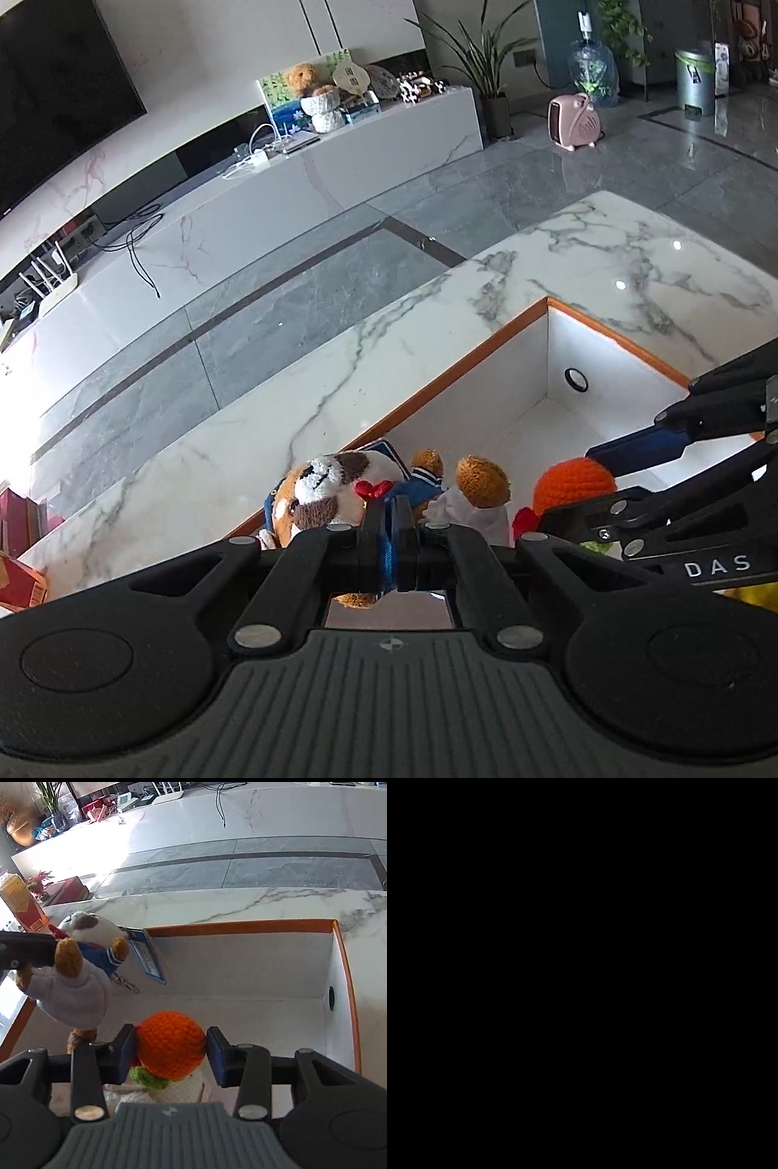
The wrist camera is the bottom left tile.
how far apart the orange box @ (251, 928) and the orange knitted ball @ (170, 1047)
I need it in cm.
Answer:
approximately 15.0 cm
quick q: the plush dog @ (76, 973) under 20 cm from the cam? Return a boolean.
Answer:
true
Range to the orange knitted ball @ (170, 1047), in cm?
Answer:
approximately 12.3 cm
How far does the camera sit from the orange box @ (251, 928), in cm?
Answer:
approximately 23.9 cm
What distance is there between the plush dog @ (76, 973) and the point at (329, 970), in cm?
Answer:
approximately 22.4 cm
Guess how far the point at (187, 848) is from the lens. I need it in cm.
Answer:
approximately 160.7 cm
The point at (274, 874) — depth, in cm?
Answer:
approximately 118.6 cm
